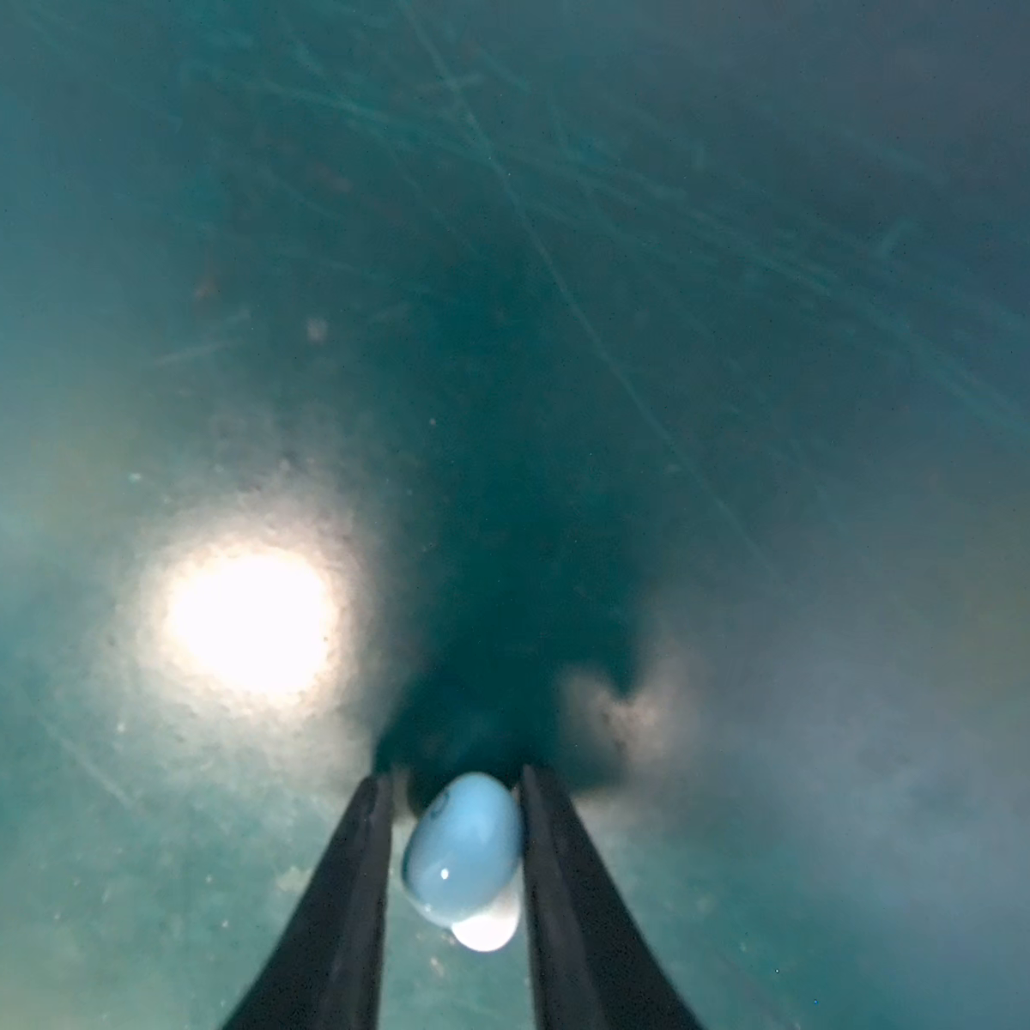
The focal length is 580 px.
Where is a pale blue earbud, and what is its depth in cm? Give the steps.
Position in the image: (460, 848)
Edges: (462, 774), (462, 943)
Size in the image = 943 − 774 = 169 px
Physical size ≈ 2.5 cm
Depth = focal length × physical size / size in the image = 580 × 2.5 / 169 = 8.6 cm
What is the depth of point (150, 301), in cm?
8.0
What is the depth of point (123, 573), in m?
0.092
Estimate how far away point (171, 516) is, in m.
0.088
